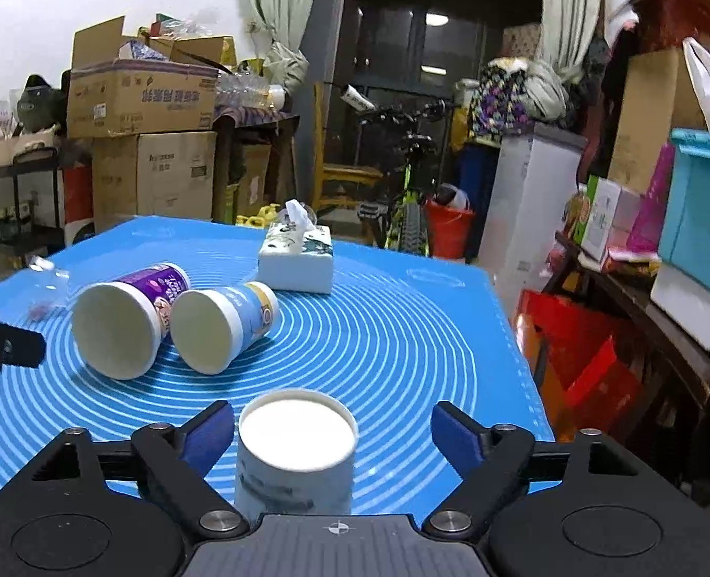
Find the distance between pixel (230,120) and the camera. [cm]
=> The camera is 125.5cm from pixel (230,120).
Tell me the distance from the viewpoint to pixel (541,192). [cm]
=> Somewhere near 130.9cm.
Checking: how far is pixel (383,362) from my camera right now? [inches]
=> Its depth is about 13.8in.
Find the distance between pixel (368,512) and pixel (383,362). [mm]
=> Somewhere around 165mm.
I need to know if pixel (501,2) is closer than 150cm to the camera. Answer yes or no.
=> no
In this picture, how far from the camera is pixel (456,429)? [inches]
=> 4.5in, roughly.
